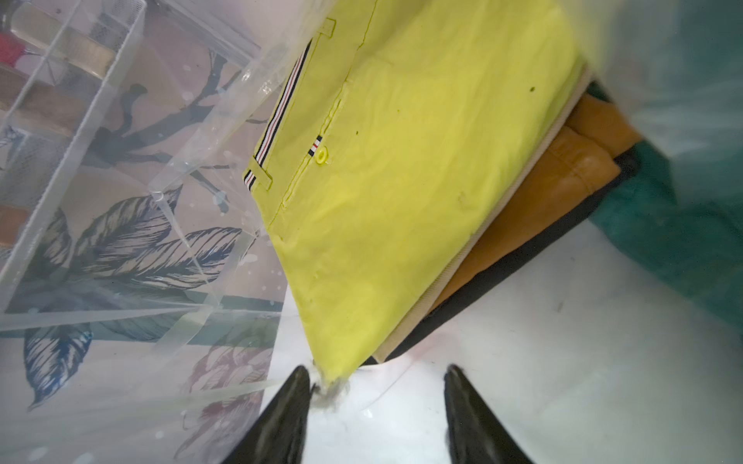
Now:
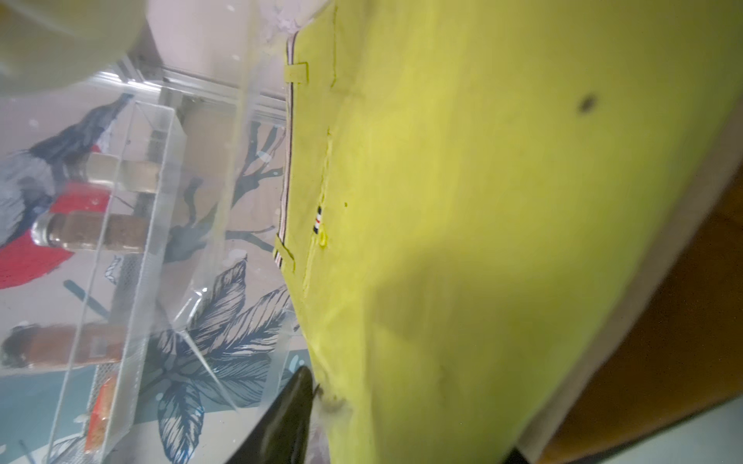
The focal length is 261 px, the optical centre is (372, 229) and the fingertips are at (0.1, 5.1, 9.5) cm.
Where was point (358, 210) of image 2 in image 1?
[371, 137]
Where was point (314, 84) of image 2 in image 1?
[336, 39]
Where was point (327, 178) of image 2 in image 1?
[335, 114]
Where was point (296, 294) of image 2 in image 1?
[268, 208]
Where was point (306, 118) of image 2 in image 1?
[321, 64]
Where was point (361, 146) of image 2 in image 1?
[383, 95]
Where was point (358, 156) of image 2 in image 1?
[379, 101]
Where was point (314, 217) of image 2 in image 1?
[311, 143]
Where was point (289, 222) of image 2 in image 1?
[274, 147]
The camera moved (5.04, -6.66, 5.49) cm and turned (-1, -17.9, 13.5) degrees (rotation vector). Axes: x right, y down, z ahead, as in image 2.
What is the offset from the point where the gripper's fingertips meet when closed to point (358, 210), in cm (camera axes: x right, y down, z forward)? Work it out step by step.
Match in image 1: (371, 137)
Lens distortion: small
Without the rotation = (371, 137) rotated by (1, 17.9, -13.5) degrees = (431, 122)
Parallax in y = 122 - 210 = -88 px
Pixels from centre = 122 - 229 = -107 px
Depth = (focal length × move down - pixels from centre × move ahead) / parallax = (261 × (-6.66) - (-107) × 5.49) / (-88) = (-1738.26 - (-587.43)) / (-88) = -1150.83 / (-88) = 13.1 cm
Right of the camera = (x - centre x) × depth / focal length = (358 - 372) × 13.1 / 261 = -0.7 cm
Down from the camera = (y - centre y) × depth / focal length = (210 - 229) × 13.1 / 261 = -1.0 cm
From the fingertips = (right, down, depth) - fingertips = (-0.7, -1.0, 13.1) - (0.1, 5.1, 9.5) = (-0.8, -6.1, 3.6) cm
Between the fingers? no
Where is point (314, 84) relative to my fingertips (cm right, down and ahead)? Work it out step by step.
Match in image 1: (336, 39)
Lens distortion: small, but non-square pixels can throw off triangulation
Depth ≈ 19.3 cm
Right of the camera ≈ -4.4 cm
Down from the camera ≈ -10.0 cm
From the fingertips = (right, down, depth) - fingertips = (-4.4, -10.0, 19.3) - (0.1, 5.1, 9.5) = (-4.5, -15.1, 9.8) cm
Between the fingers? no
